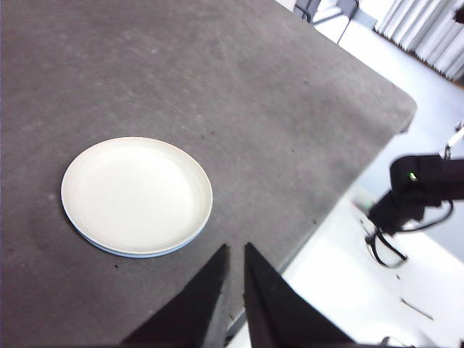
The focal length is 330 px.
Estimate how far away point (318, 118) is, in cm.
75.9
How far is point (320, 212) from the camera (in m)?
0.58
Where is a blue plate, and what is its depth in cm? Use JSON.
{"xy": [138, 254], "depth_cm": 43.0}
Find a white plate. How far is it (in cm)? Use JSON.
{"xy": [136, 194], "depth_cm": 49.4}
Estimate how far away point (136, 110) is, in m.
0.60
